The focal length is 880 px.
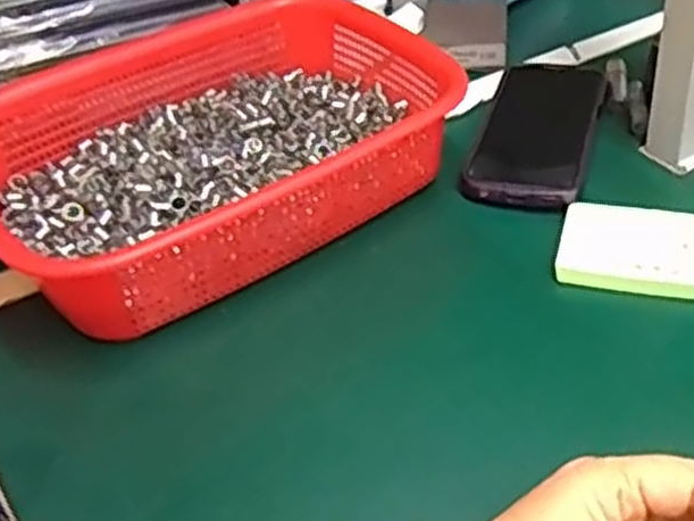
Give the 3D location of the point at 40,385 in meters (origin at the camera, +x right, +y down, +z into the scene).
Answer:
(-0.156, 0.063, 0.487)

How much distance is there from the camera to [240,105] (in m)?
0.617

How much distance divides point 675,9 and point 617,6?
35.5cm

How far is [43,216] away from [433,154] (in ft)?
0.781

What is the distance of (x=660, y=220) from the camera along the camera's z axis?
51.9 centimetres

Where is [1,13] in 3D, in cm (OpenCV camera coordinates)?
(-23.6, -17.2, 64.0)

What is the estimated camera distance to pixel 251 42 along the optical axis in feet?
2.134

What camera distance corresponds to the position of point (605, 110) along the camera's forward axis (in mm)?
623

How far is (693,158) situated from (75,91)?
413 mm

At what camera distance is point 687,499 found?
0.294m

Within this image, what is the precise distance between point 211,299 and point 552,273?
193 mm

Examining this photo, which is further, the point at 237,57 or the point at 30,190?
the point at 237,57

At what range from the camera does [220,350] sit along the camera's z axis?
485 millimetres

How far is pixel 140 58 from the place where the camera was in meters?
0.615

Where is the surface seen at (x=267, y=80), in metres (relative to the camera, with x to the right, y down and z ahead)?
(-0.056, -0.130, 0.644)

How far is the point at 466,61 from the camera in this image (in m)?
0.688

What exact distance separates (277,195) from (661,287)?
0.220 metres

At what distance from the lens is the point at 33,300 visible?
537mm

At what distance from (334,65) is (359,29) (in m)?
0.049
